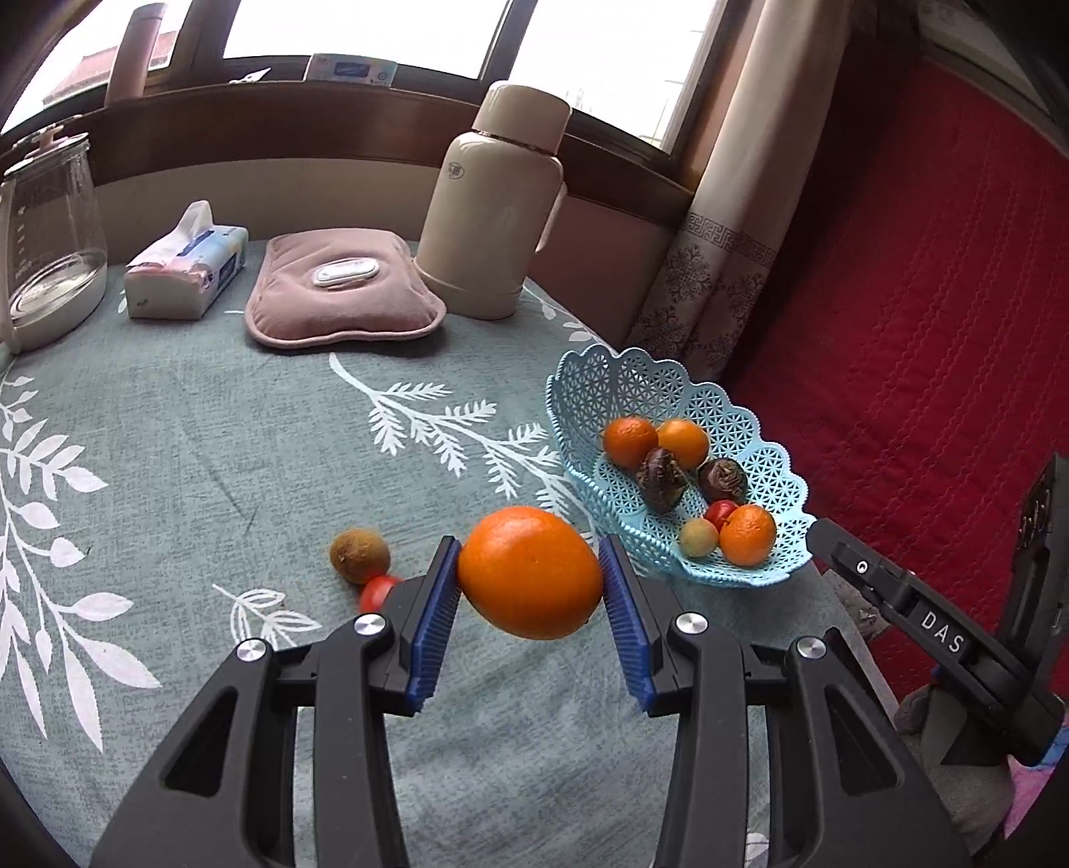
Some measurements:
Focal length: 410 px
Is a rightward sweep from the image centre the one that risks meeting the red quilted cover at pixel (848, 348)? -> Yes.
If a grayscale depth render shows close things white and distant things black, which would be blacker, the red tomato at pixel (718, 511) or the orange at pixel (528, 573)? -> The red tomato.
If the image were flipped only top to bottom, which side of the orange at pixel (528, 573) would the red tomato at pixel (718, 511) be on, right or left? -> Right.
